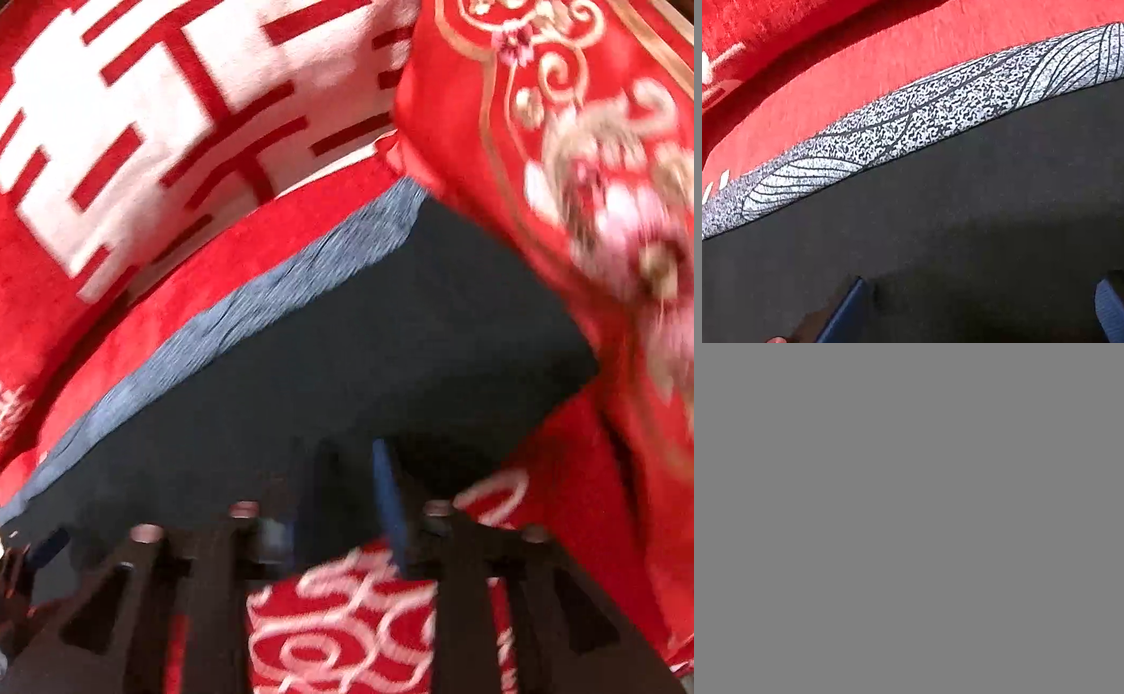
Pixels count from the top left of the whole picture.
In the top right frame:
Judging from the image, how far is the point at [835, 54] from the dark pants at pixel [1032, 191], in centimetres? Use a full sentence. The Euclidean distance from the point at [835, 54] to the dark pants at pixel [1032, 191] measures 19.1 cm.
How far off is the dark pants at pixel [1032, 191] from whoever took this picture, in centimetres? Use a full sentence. The estimated depth of the dark pants at pixel [1032, 191] from the camera is 11.2 cm.
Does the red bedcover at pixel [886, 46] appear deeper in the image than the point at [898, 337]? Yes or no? Yes
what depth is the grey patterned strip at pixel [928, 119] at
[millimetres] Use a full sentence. From the lens, the grey patterned strip at pixel [928, 119] is about 136 mm away.
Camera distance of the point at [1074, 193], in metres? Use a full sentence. The point at [1074, 193] is at a depth of 0.105 m.
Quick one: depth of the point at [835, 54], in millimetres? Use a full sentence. From the lens, the point at [835, 54] is about 236 mm away.
